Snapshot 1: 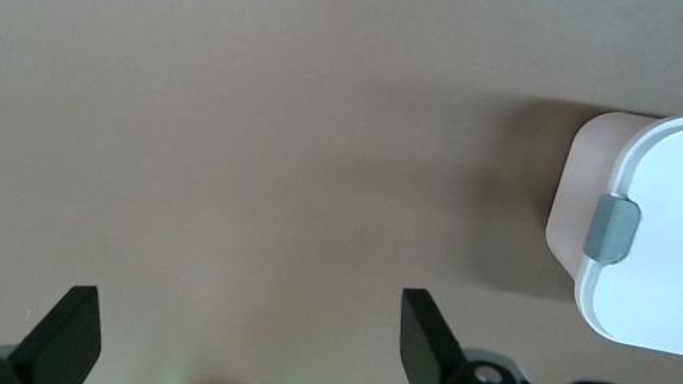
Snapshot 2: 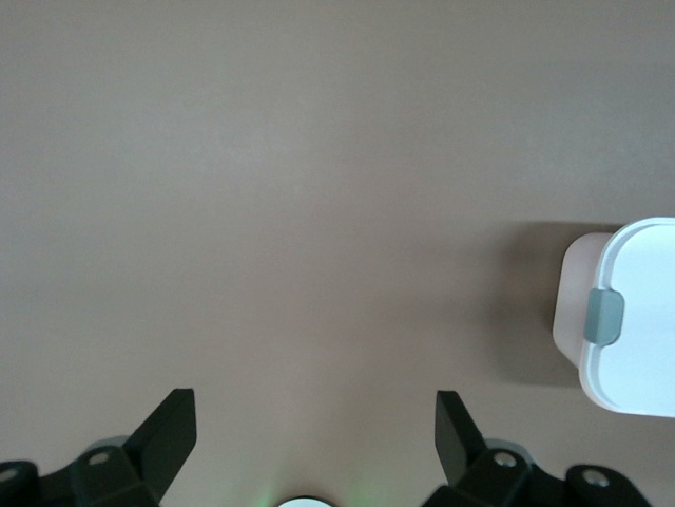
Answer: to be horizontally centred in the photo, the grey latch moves left.
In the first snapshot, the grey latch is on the right.
